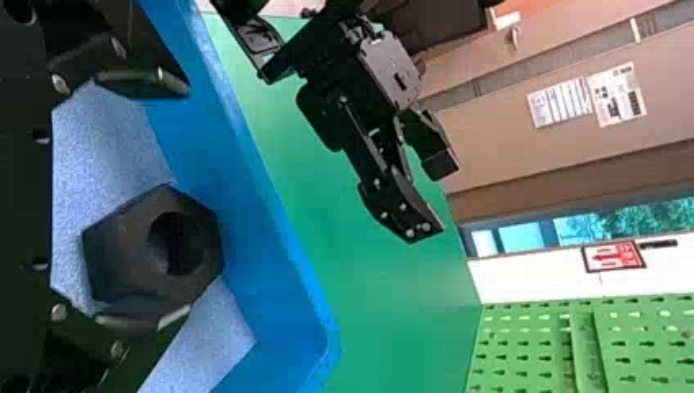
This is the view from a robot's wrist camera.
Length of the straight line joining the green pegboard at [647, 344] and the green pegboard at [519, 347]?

Somewhere around 10.2 inches.

